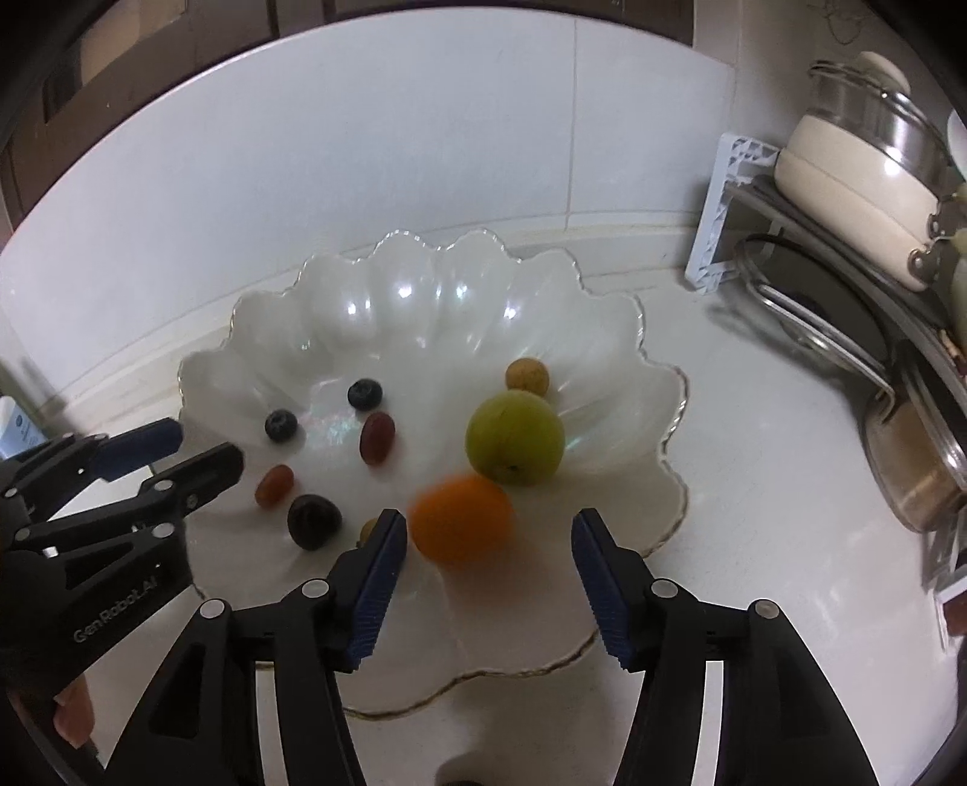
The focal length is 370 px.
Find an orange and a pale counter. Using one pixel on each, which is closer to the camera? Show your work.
Orange: at (463, 519), depth ≈ 14.6 cm
Pale counter: at (774, 484), depth ≈ 19.3 cm
Compare the depths: 14.6 < 19.3
Answer: orange
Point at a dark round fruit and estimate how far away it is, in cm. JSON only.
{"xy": [313, 520], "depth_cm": 16.3}
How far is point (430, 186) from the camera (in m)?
0.239
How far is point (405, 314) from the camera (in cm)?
25.9
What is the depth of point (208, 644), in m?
0.048
